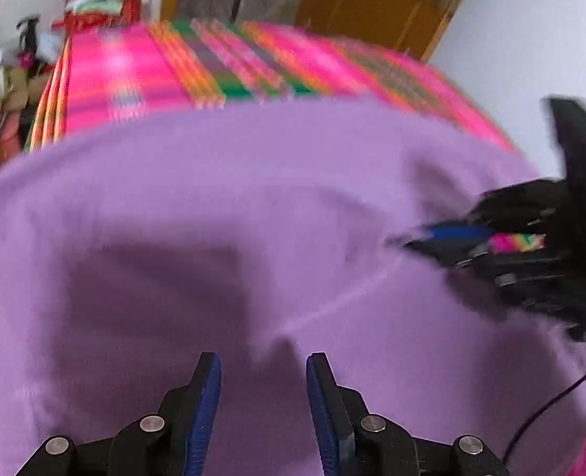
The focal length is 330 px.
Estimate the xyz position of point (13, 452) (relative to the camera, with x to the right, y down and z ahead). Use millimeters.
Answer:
(-116, 86, 74)

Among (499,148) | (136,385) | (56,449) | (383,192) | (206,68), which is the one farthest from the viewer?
(499,148)

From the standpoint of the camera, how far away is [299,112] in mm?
284

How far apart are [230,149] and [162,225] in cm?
8.5

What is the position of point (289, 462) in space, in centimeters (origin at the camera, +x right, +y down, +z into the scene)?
(0.0, 9.9, 12.0)

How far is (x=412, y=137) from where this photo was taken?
33.6cm

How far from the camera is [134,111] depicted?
238 millimetres

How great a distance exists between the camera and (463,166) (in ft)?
1.132

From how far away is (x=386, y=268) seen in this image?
198 mm

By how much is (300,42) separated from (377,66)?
0.136 meters

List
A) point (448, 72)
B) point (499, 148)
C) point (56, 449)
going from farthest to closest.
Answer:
point (448, 72)
point (499, 148)
point (56, 449)

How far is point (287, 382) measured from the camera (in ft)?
0.466

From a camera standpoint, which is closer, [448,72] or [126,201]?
[126,201]

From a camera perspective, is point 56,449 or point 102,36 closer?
point 56,449

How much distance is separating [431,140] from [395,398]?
11.95 inches

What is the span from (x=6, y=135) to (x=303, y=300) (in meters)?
1.278

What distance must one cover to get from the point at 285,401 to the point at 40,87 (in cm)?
140.6

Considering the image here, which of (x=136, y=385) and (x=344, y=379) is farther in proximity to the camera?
(x=344, y=379)

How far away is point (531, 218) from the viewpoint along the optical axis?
7.43 inches

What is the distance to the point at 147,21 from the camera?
1.127 meters

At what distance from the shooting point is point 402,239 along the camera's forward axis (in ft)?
0.728

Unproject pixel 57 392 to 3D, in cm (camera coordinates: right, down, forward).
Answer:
(-9.9, 6.3, 9.9)

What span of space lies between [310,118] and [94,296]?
0.761 ft
